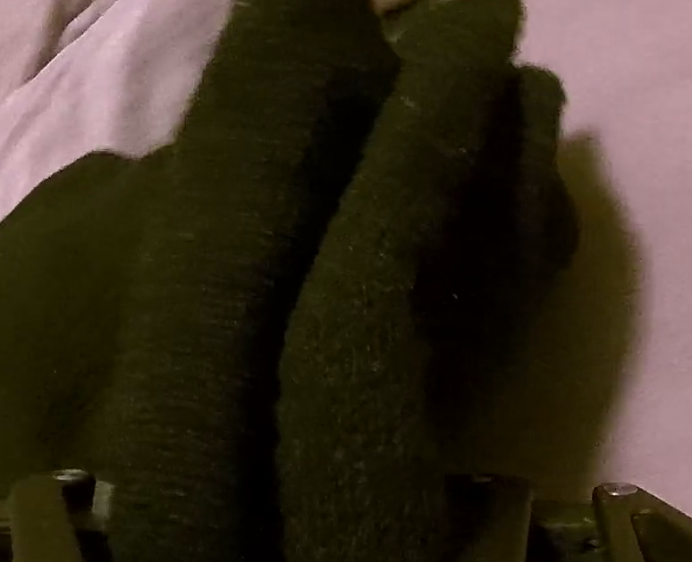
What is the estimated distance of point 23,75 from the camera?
29.71 inches

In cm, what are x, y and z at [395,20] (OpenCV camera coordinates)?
(3.1, -14.9, 36.4)

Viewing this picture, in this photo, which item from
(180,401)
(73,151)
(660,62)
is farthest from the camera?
(73,151)

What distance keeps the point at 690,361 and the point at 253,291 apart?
0.126 metres

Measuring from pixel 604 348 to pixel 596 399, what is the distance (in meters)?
0.015

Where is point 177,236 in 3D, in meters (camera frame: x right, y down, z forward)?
(-0.023, -0.006, 0.090)

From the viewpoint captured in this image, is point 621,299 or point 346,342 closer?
point 346,342

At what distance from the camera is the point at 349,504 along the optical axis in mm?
79

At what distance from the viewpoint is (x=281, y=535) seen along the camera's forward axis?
0.082 m

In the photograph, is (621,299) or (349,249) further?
(621,299)

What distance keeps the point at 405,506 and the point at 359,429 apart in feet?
0.037

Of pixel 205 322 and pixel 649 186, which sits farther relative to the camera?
pixel 649 186

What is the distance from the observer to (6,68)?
2.631ft

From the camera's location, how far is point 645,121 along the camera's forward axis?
20.9 cm

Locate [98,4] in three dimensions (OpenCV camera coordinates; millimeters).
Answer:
(-288, -335, 711)

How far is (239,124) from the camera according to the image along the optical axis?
0.315 ft

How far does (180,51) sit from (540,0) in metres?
0.219

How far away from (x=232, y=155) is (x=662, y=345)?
13.0 cm

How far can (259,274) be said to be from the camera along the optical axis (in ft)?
0.291

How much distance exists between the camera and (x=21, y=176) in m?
0.474

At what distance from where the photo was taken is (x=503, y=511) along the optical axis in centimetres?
8.4

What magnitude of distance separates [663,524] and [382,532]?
0.132 ft

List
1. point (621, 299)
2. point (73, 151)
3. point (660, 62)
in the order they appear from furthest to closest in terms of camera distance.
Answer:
point (73, 151) → point (660, 62) → point (621, 299)
